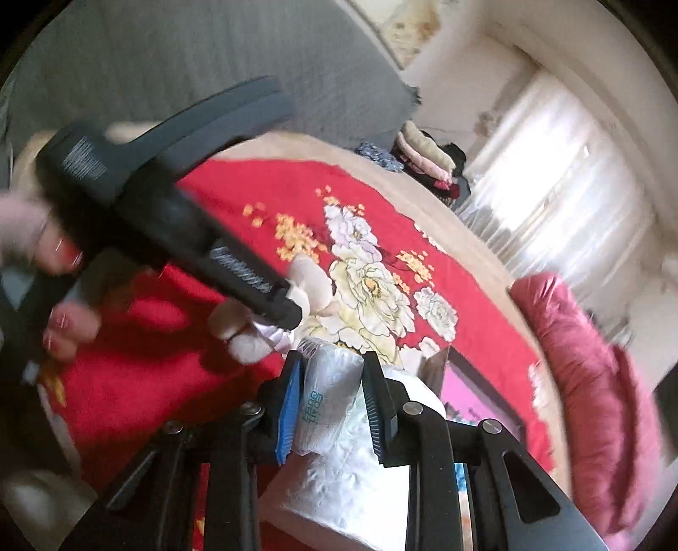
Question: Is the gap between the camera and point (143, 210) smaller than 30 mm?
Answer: No.

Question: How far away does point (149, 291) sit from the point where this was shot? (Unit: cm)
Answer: 16.1 cm.

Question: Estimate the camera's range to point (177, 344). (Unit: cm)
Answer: 15.2 cm.

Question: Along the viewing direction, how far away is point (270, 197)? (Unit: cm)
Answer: 35.2 cm.

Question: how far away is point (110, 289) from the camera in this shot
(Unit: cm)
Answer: 13.9 cm.

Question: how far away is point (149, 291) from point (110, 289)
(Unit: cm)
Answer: 3.3 cm.

